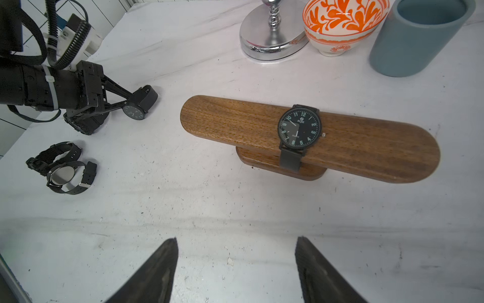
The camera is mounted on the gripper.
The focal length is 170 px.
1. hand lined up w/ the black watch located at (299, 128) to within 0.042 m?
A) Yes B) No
B
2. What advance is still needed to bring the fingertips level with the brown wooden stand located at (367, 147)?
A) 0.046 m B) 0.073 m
B
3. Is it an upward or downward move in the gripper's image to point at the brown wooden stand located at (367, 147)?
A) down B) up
B
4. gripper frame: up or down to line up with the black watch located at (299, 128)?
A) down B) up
B
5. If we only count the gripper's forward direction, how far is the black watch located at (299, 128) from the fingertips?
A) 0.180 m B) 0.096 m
B
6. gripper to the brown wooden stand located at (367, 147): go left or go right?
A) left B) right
B
